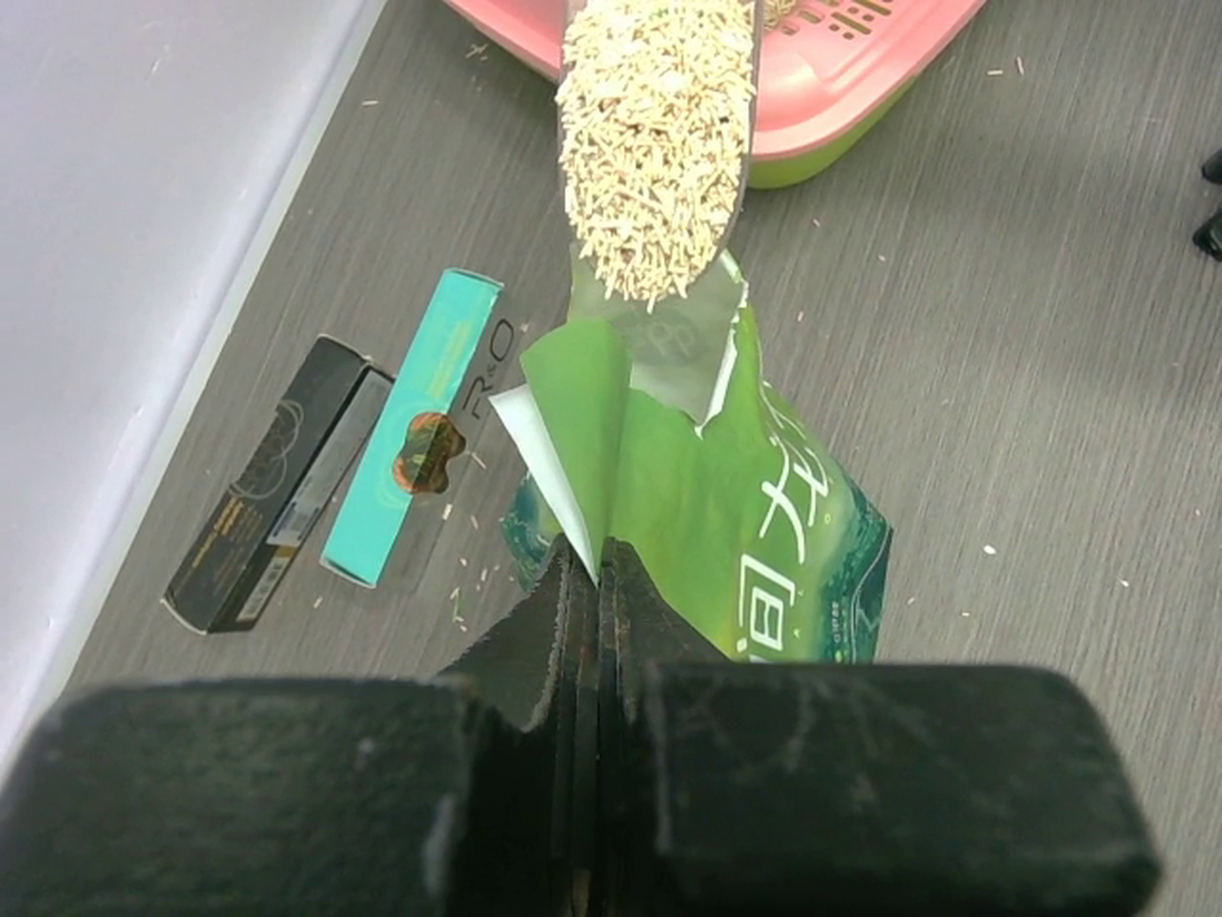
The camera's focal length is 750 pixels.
Sorting the image centre and the teal box at x=417, y=438 by x descending, which comes first, the centre or the object?
Answer:
The centre.
Where would you grab the teal box at x=417, y=438, its right or left side, to pull it out toward the nearest side edge of the image?
Answer:
Left.
